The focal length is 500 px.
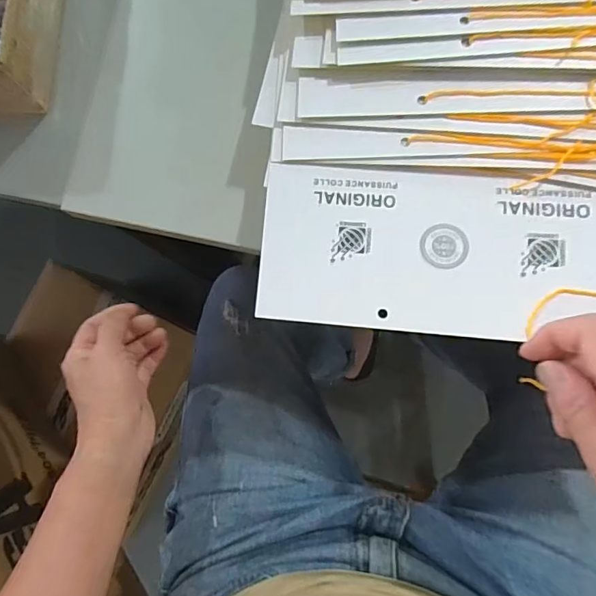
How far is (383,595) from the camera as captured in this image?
0.360m

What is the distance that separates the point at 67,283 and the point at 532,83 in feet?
2.157

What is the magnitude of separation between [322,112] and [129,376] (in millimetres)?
237

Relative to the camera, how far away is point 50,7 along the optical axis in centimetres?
34.9

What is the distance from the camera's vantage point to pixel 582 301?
311 mm

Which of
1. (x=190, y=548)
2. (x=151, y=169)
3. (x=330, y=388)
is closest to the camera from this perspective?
(x=151, y=169)

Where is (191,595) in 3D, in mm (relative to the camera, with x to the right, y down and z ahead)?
(-88, 239, 409)

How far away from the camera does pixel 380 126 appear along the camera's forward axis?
0.321 meters

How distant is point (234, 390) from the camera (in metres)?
0.494

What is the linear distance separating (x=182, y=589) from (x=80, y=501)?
0.145 m

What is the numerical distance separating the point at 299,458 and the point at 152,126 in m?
0.318

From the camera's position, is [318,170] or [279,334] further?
[279,334]

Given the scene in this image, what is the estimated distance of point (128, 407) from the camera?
0.365 meters

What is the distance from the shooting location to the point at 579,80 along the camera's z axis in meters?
0.316

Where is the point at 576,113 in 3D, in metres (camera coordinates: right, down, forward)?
(0.161, -0.110, 0.315)

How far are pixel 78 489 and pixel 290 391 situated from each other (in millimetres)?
233

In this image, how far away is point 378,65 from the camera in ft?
1.041

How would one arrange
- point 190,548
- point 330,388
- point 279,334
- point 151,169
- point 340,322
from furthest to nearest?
point 330,388 → point 279,334 → point 190,548 → point 151,169 → point 340,322

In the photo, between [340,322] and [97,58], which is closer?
[340,322]

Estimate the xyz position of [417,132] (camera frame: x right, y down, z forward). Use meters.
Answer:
(0.072, -0.104, 0.321)

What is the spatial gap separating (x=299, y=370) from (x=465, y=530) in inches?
7.92

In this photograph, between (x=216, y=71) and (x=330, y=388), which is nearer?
(x=216, y=71)

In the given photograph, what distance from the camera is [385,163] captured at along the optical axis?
1.064ft
